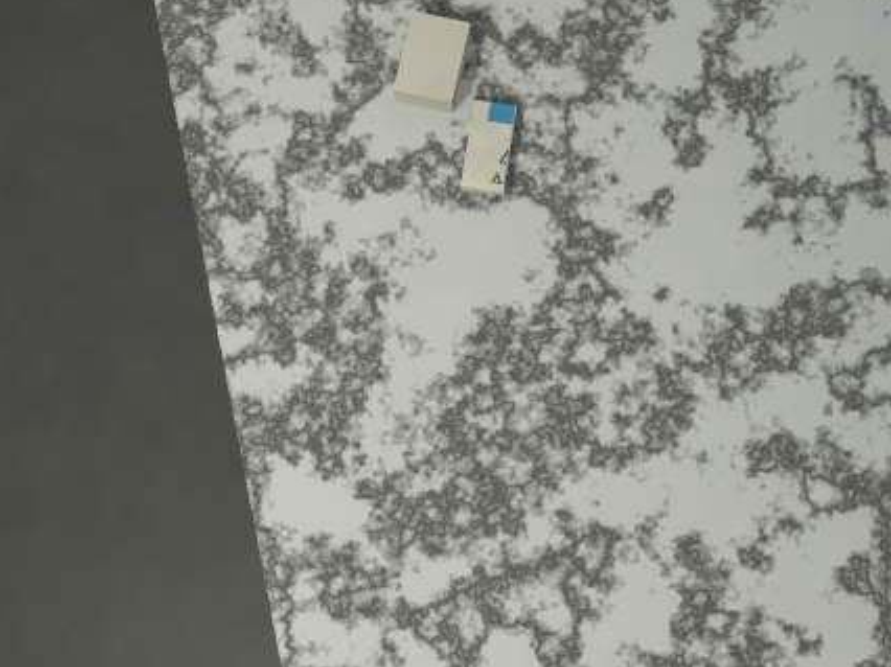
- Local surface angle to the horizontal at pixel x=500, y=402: 0 deg
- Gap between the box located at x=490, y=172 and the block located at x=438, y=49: 1.1cm
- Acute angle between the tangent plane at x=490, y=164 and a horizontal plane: 0 deg
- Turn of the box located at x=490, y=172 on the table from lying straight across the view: 81 deg
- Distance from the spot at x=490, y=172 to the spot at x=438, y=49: 7.6cm
